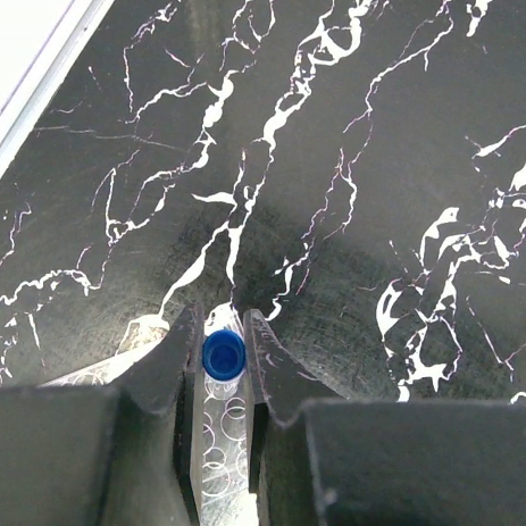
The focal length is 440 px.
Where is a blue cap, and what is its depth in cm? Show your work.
Location: (224, 349)
Edges: (223, 330), (223, 381)
Apparent span = 381 - 330 = 51 px
Actual span ≈ 1.6 cm
Depth = focal length × actual span / apparent span = 440 × 1.6 / 51 = 13.8 cm
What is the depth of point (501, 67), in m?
0.244
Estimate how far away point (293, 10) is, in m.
0.247
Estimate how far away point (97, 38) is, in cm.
24.6
